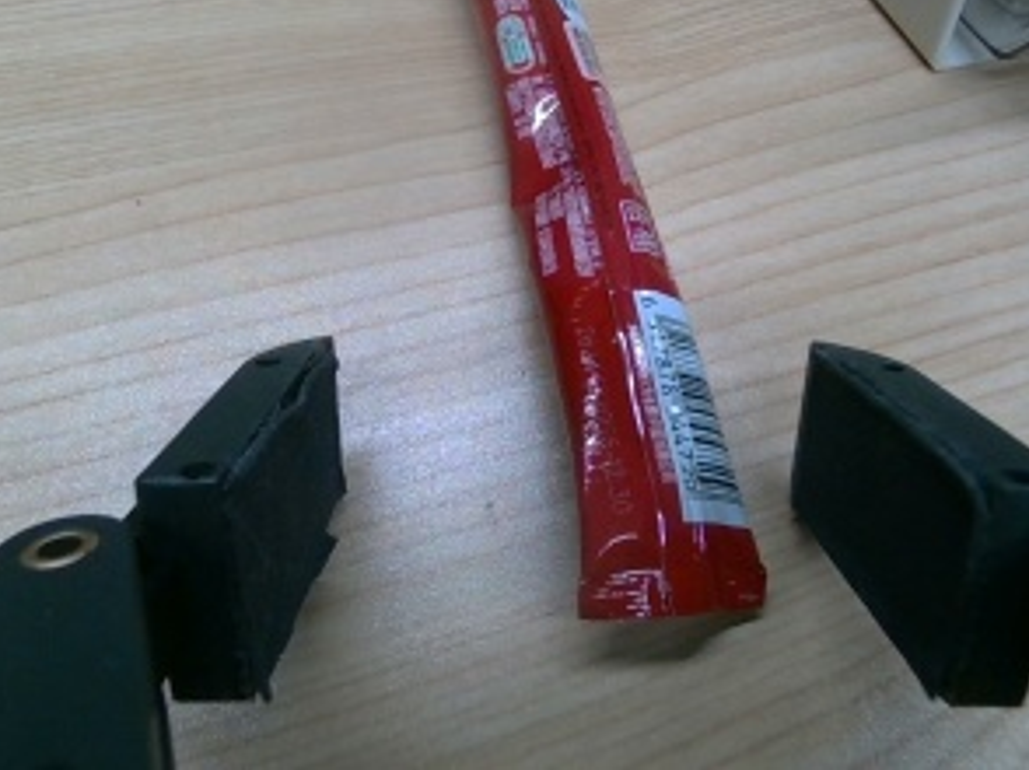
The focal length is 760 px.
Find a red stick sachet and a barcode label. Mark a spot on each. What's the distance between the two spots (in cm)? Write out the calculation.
Red stick sachet: pixel (670, 558), depth ≈ 9.2 cm
Barcode label: pixel (684, 400), depth ≈ 10.2 cm
Offset across the image ≈ 1.9 cm
Depth offset = 10.2 - 9.2 = 1.0 cm
Straight-line distance = √(offset across the image² + depth offset²) = √(1.9² + 1.0²) = 2.1 cm
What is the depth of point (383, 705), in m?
0.095
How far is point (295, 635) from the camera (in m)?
0.099
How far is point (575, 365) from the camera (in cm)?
10.7
